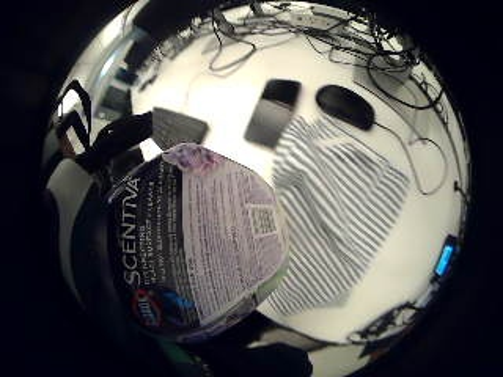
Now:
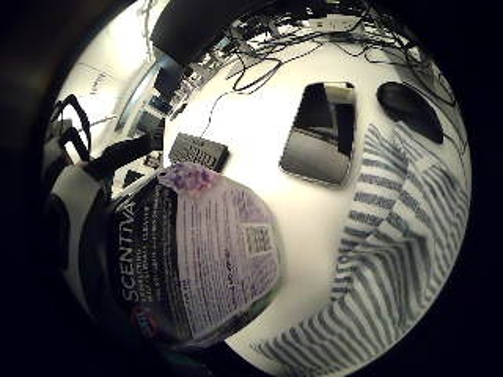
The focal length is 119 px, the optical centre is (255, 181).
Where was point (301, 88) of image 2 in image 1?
[265, 79]
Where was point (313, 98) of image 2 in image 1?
[272, 90]
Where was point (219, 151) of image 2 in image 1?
[200, 127]
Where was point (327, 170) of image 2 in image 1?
[272, 141]
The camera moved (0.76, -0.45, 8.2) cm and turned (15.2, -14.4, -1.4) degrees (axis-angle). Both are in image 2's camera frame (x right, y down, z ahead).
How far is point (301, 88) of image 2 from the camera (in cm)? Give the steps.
Same point in image 1: (265, 79)
Lens distortion: too large to triangulate
Depth ≈ 15.0 cm
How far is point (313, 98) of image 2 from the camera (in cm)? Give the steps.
Same point in image 1: (272, 90)
Lens distortion: too large to triangulate
Depth ≈ 12.7 cm
